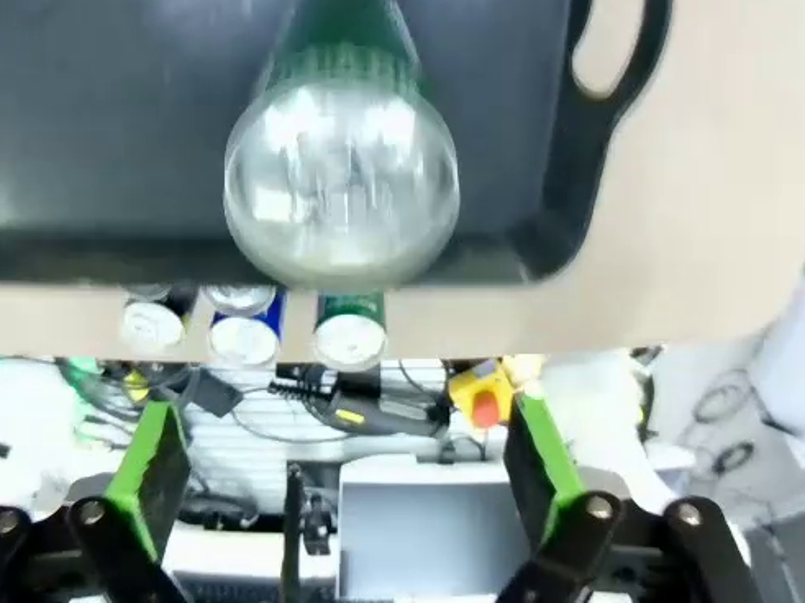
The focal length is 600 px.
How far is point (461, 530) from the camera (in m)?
0.925
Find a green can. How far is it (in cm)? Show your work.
Position in the image: (351, 320)
Edge pixels: (315, 332), (386, 332)
Span in pixels = 386 − 315 = 71 px
Actual span ≈ 4.8 cm
Depth = focal length × actual span ÷ span in pixels = 600 × 4.8 ÷ 71 = 40.6 cm
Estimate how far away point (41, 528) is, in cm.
8.7
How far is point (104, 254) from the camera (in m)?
0.397
